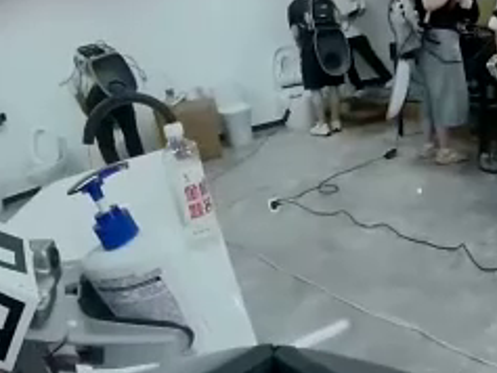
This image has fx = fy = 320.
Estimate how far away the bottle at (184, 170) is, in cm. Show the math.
Physical span ≈ 20.9 cm
Opposite edges: (171, 125), (204, 239)
Apparent span = √((204 - 171)² + (239 - 125)²) = 119 px
Distance = focal length × physical span / apparent span = 320 × 20.9 / 119 = 56.2 cm
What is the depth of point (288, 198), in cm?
208.1
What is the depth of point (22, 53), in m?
2.842
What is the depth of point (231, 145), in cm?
352.0
